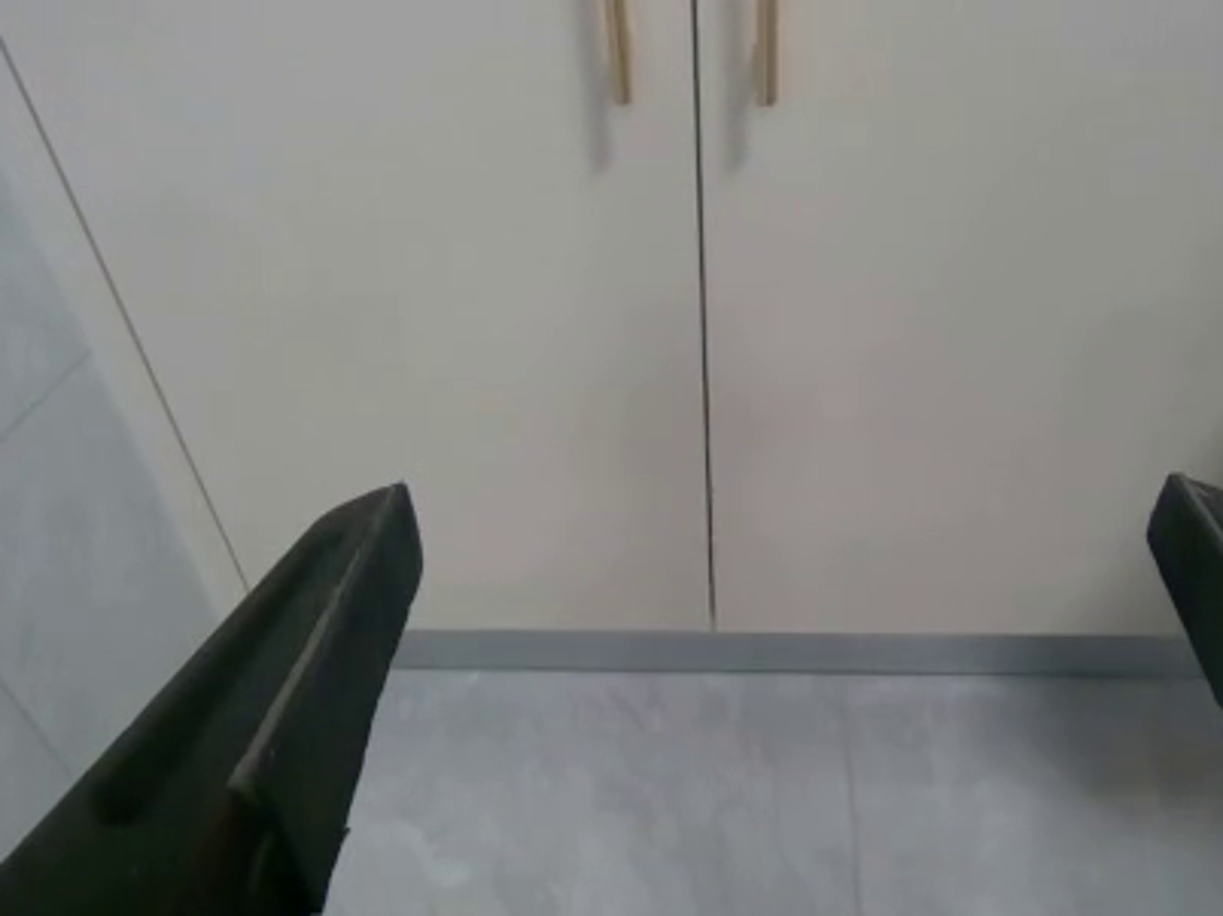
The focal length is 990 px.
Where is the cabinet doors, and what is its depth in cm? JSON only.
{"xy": [682, 275], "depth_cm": 68.3}
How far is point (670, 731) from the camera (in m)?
1.00
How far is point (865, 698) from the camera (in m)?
1.02
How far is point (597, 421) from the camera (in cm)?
76.8
